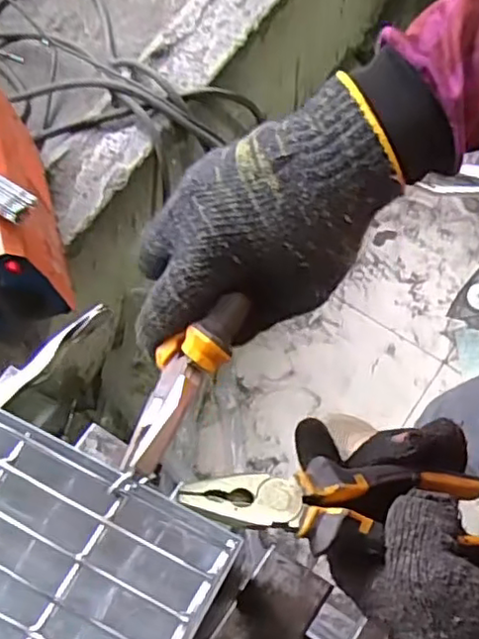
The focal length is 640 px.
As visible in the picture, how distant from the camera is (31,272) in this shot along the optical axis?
917 mm

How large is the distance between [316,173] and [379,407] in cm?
109.0

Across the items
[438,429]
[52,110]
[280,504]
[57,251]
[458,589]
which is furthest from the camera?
[52,110]

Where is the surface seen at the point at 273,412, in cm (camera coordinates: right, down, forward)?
(7.3, 19.6, 131.7)

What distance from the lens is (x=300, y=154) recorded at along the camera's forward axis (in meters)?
0.325

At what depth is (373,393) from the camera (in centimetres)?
135.2

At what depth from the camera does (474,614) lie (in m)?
0.272

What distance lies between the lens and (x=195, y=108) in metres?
1.242

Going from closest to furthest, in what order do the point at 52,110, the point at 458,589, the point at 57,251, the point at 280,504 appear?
the point at 458,589 → the point at 280,504 → the point at 57,251 → the point at 52,110

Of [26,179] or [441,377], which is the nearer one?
[26,179]

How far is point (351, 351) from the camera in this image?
4.462 feet

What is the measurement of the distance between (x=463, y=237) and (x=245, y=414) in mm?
645

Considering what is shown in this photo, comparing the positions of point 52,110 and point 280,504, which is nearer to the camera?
point 280,504

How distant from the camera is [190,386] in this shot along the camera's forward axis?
32.1 centimetres

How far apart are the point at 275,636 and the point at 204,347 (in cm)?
20.1

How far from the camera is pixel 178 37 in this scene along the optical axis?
125.4cm

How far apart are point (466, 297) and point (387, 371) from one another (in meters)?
0.256

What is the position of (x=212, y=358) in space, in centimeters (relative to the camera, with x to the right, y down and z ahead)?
(-1.3, 2.0, 32.3)

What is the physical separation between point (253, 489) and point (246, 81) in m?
1.166

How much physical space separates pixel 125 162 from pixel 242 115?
338mm

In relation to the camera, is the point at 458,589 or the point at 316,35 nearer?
the point at 458,589

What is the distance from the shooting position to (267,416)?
1314 mm

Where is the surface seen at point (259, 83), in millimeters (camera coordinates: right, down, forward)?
(48, -467, 1395)
